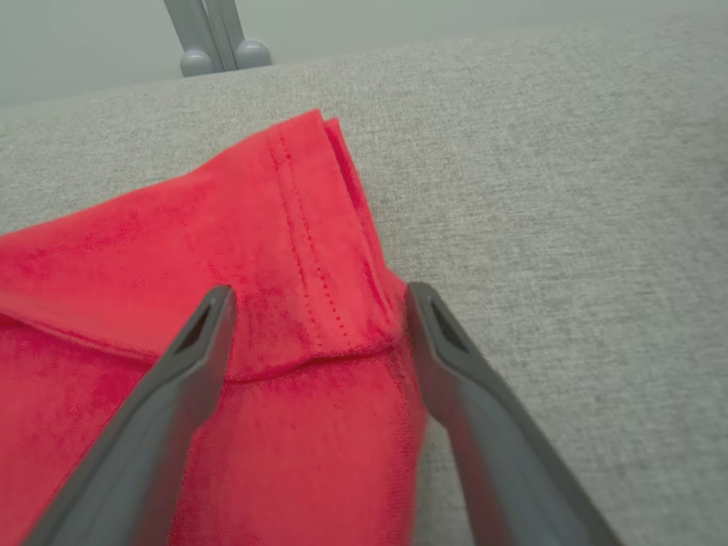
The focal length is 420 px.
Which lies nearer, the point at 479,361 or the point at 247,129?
the point at 479,361

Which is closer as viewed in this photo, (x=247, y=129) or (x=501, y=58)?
(x=247, y=129)

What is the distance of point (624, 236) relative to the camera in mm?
137

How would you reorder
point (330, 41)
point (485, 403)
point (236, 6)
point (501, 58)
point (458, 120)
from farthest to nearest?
1. point (330, 41)
2. point (236, 6)
3. point (501, 58)
4. point (458, 120)
5. point (485, 403)

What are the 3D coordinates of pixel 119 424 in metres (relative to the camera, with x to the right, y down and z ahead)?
(-0.039, 0.024, 0.063)

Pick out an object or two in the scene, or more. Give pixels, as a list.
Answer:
- stitched double hem [312, 214]

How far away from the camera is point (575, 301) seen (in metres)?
0.124

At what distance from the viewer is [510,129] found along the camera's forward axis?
0.552 ft

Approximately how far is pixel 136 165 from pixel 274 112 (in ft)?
0.212

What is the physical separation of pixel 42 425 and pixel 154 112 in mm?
159

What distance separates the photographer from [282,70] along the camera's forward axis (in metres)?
0.213

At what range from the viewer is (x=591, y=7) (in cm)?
48.2

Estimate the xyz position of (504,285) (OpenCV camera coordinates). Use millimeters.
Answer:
(39, 4, 127)

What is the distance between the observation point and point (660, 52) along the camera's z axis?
7.88 inches

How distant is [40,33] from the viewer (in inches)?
16.61

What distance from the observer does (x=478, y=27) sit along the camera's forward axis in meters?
0.486

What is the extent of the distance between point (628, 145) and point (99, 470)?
0.183m

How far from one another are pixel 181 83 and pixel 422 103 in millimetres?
135
